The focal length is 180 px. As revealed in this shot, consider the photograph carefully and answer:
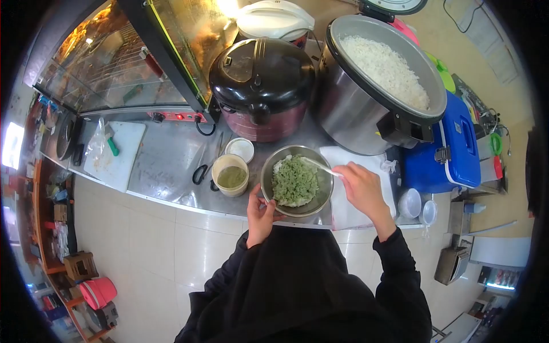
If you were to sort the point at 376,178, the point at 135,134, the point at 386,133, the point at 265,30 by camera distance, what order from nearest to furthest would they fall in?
the point at 386,133
the point at 376,178
the point at 265,30
the point at 135,134

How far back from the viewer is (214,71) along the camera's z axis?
14.65 inches

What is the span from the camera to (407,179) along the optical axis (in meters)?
0.505

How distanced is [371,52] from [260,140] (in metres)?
0.490

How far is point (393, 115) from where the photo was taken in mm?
266

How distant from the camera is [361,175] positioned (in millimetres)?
328

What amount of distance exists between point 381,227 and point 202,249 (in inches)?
64.14

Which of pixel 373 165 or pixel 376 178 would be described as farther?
pixel 373 165

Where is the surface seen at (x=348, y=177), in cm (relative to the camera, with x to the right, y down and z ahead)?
(16.0, 1.4, 33.8)

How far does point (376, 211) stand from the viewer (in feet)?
1.023

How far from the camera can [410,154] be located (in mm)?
471

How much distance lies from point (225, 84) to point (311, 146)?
34.0cm

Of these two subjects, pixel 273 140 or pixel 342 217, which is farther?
pixel 273 140

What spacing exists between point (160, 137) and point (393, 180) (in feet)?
2.929

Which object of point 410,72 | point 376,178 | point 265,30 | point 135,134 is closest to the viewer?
point 376,178

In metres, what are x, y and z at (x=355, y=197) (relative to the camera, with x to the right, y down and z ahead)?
(0.174, 0.057, 0.332)

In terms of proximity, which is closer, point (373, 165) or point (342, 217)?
point (342, 217)

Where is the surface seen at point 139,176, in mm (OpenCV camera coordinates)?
(-491, 22, 527)

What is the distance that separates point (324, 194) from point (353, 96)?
0.282 metres

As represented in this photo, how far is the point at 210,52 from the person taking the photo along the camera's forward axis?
44.1 centimetres

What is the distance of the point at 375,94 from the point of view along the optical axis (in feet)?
0.884

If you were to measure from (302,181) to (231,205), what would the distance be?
0.724 ft

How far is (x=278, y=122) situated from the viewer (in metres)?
0.489
